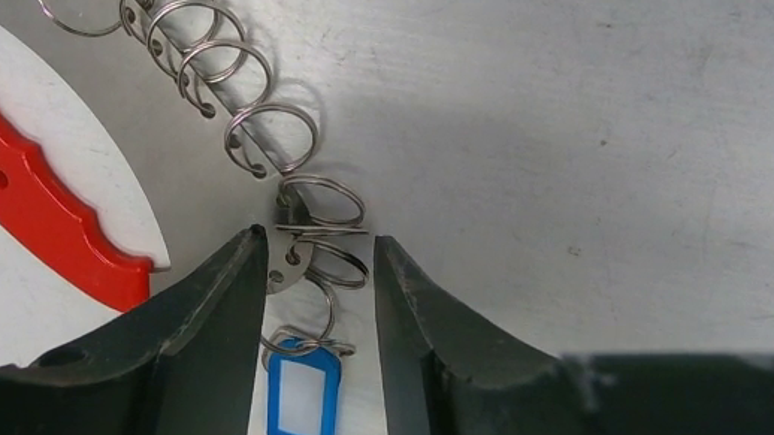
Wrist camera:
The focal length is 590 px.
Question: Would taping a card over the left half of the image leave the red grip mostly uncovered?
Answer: no

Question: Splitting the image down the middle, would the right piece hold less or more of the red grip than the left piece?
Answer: less

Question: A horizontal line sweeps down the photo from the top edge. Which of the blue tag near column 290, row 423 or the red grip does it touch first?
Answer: the red grip

